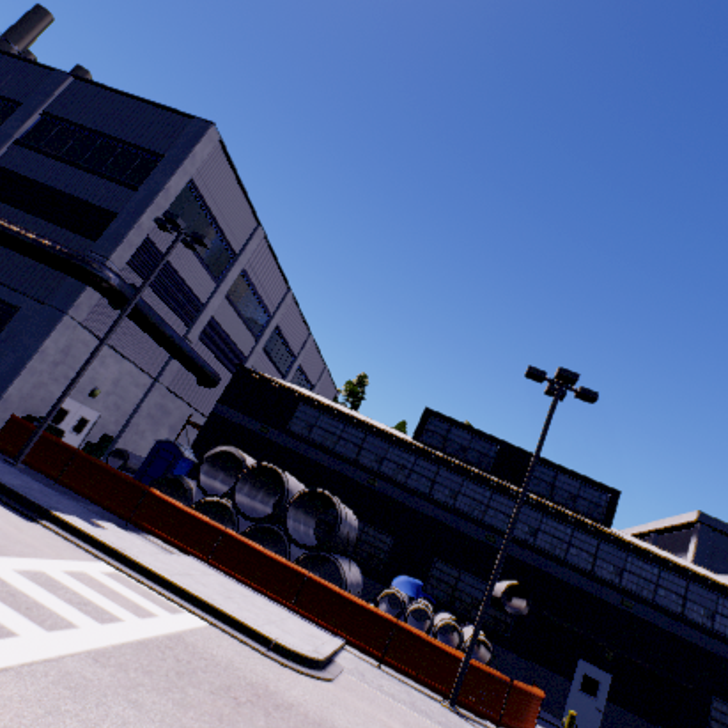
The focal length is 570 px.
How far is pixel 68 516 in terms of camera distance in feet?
50.1

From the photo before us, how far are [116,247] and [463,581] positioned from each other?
20.4 meters

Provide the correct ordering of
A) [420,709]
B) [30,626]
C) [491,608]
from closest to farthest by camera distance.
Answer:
[30,626]
[420,709]
[491,608]

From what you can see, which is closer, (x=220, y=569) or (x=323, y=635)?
(x=323, y=635)

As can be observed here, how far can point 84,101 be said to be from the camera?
83.7ft

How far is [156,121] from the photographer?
24705 mm

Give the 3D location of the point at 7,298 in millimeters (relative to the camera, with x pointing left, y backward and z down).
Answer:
(13506, -22255, -2661)

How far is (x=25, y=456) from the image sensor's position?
67.9ft

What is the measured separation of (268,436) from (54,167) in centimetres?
1560

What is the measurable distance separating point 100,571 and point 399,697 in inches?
307

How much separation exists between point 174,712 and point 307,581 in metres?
10.6

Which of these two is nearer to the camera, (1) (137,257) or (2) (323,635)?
(2) (323,635)

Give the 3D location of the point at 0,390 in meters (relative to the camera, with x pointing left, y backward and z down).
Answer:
(12.55, -20.74, 0.75)

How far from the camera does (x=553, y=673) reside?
26494 millimetres

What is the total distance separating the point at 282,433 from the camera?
29.2 m

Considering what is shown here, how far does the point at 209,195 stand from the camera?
87.0 feet

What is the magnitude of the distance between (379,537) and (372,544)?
437mm

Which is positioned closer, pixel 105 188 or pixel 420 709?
pixel 420 709

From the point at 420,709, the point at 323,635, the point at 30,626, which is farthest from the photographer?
the point at 323,635

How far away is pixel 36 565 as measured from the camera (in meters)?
11.1

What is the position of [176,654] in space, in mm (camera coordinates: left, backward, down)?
(3030, -10195, 4648)

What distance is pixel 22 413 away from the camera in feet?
72.7

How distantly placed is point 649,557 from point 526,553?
210 inches
